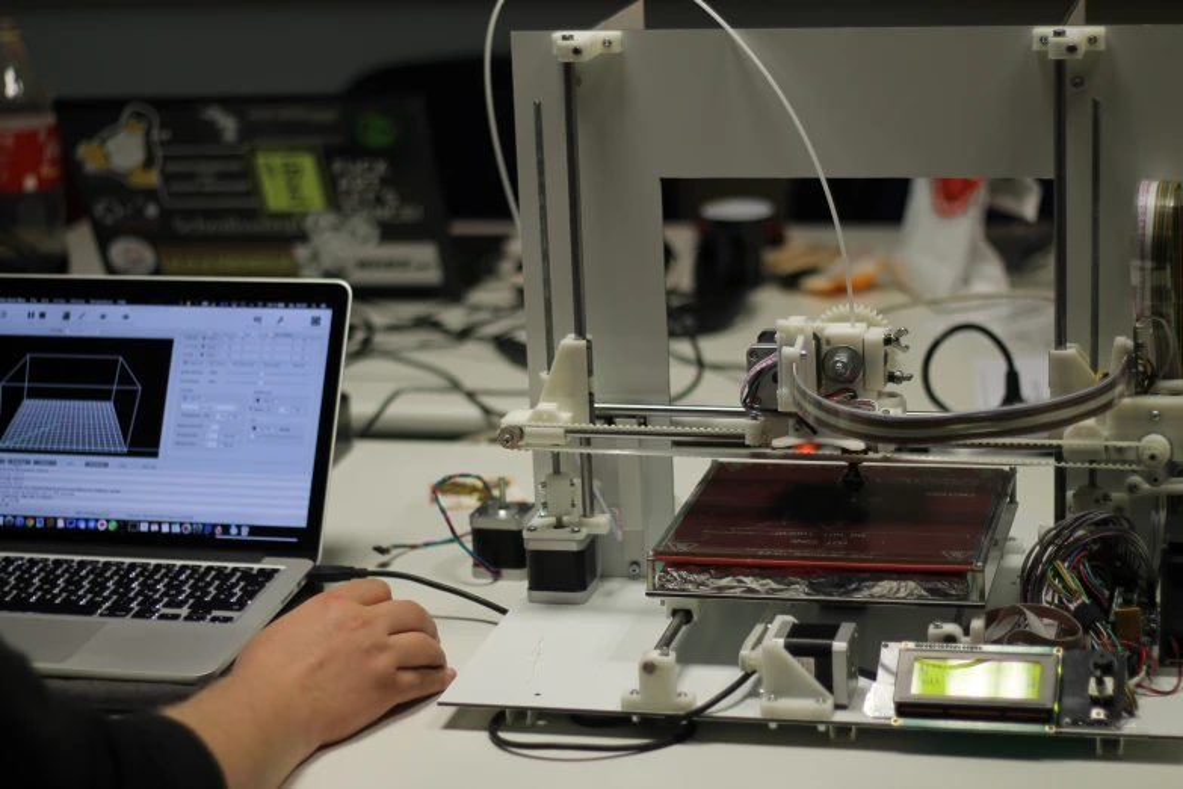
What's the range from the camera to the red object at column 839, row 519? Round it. 133 centimeters
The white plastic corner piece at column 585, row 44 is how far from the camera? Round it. 134 centimeters
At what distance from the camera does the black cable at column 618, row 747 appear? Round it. 124 centimeters
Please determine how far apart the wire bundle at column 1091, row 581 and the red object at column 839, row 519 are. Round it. 15 centimeters
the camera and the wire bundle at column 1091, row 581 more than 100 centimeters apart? Yes
